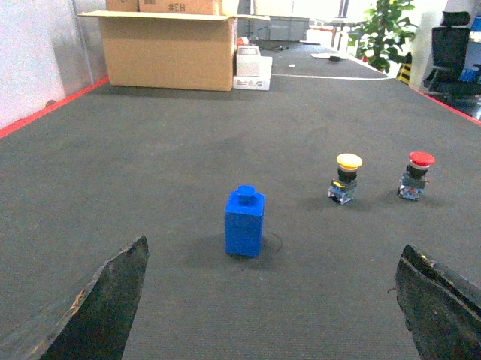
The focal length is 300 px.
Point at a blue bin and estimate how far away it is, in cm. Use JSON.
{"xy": [244, 208], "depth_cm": 37.1}
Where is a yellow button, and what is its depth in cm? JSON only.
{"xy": [349, 161], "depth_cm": 47.4}
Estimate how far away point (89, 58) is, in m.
1.148
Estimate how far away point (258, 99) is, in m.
1.054
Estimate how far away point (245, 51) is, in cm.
118.0
